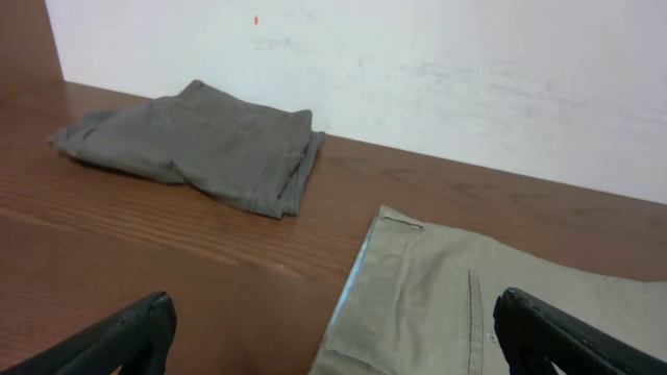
From the wrist camera view, is the light khaki garment at pixel 411,326 on the gripper's left side?
no
Relative to the claw's center line in the wrist camera, how far up or down is the light khaki garment at pixel 411,326? (in cm) Reply in plain English.
Shift 16.4cm down to line up.
What forward distance along the approach axis separates the fingertips from the light khaki garment at pixel 411,326? (in cm) Reply in plain English.
About 13.9cm, forward only.
